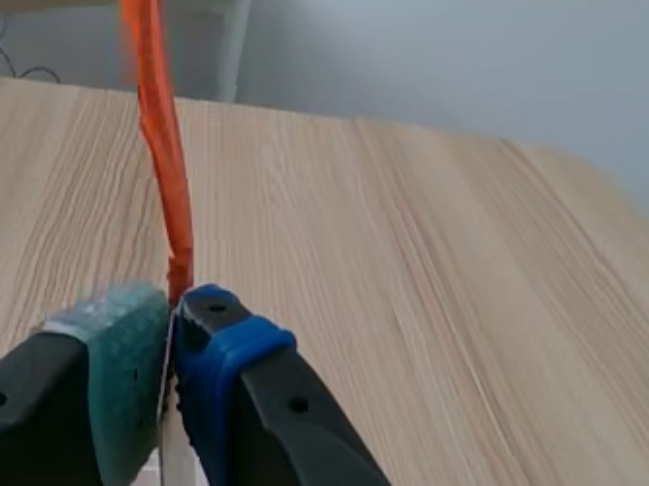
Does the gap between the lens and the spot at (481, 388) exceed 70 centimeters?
nope
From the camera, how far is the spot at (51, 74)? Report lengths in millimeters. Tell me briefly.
The distance between the lens and the spot at (51, 74) is 1357 millimeters.
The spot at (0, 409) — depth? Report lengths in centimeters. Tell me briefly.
The spot at (0, 409) lies at roughly 8.0 centimeters from the camera.
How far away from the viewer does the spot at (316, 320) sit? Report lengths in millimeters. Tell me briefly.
The range from the camera to the spot at (316, 320) is 441 millimeters.
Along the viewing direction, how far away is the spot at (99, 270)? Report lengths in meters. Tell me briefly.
Looking through the camera, the spot at (99, 270) is about 0.438 meters away.
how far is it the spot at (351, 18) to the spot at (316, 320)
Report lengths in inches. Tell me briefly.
distance from the spot at (351, 18) to the spot at (316, 320) is roughly 30.1 inches
